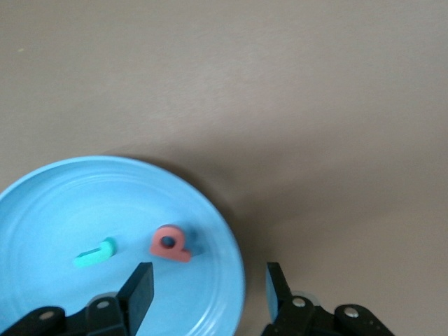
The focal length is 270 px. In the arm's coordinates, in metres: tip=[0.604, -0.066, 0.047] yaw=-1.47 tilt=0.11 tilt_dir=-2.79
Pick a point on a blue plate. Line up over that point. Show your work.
Blue plate: pixel (73, 203)
Going straight down, the gripper lands at: (211, 243)
Error right in the image ≈ -0.102 m
Error up in the image ≈ 0.031 m
Image right, in the arm's axes = (cos(yaw), sin(yaw)) = (cos(-1.47), sin(-1.47)) = (0.101, -0.995)
Image up, in the arm's axes = (-sin(yaw), cos(yaw)) = (0.995, 0.101)
Move = error right × image right + error up × image up = -0.102 × (0.101, -0.995) + 0.031 × (0.995, 0.101) = (0.021, 0.105) m
Target = tip + move = (0.604, -0.066) + (0.021, 0.105) = (0.625, 0.039) m
Length of the move = √(0.021² + 0.105²) = 0.107 m
Lined up before moving (within 0.02 m)? 0.107 ≥ 0.02, so no
